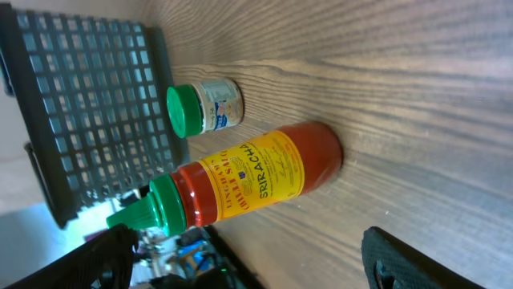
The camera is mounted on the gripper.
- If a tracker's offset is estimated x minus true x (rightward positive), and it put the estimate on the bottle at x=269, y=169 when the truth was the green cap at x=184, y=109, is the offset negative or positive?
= positive
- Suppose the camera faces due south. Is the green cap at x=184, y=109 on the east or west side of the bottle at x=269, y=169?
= east
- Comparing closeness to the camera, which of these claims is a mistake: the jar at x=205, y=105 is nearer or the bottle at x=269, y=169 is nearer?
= the jar is nearer
